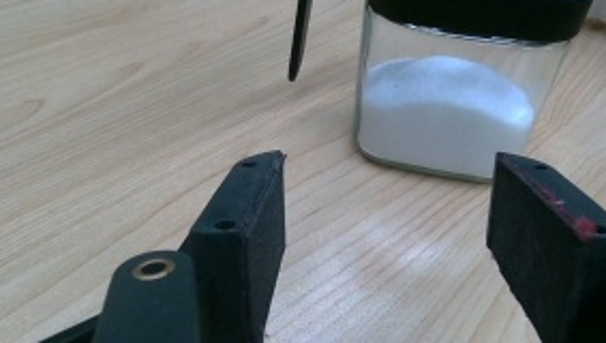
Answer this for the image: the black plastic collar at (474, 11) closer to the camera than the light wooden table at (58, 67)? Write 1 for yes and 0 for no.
1

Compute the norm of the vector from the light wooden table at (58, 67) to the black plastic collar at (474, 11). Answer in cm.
20.7 centimeters

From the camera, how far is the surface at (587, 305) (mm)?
67 millimeters

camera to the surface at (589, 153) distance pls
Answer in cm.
20.3 centimeters

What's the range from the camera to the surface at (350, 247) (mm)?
166 millimeters

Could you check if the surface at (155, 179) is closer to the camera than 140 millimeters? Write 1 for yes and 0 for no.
0

